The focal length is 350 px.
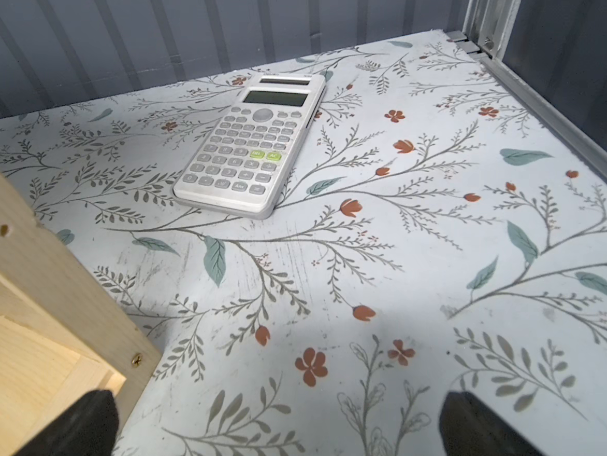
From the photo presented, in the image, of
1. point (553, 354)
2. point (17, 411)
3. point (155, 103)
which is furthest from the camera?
point (155, 103)

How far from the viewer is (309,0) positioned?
37.7cm

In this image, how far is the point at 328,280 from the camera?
0.216 m

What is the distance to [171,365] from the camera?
7.46 inches

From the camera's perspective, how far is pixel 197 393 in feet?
0.592

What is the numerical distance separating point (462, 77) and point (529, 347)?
25.3 centimetres

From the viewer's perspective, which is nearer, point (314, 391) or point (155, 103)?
point (314, 391)

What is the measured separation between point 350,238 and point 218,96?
226 mm

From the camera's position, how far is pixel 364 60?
0.379 meters

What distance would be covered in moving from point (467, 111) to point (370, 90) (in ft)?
0.295

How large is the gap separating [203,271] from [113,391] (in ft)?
0.264

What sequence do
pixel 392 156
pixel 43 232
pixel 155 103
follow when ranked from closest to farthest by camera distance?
pixel 43 232 < pixel 392 156 < pixel 155 103

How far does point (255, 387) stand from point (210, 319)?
4.7 cm

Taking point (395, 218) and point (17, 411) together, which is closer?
point (17, 411)

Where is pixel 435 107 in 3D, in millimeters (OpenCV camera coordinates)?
(118, -102, 316)

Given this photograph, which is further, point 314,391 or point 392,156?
point 392,156

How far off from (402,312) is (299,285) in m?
0.061

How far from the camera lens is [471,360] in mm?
182

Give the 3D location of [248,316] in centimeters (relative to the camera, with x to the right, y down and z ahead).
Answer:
(-3.3, 4.8, 20.4)

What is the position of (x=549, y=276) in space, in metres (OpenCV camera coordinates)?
(0.138, 0.025, 0.207)

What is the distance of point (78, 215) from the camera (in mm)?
267

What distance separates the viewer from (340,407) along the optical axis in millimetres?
173

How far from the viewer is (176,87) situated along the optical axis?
1.254 ft
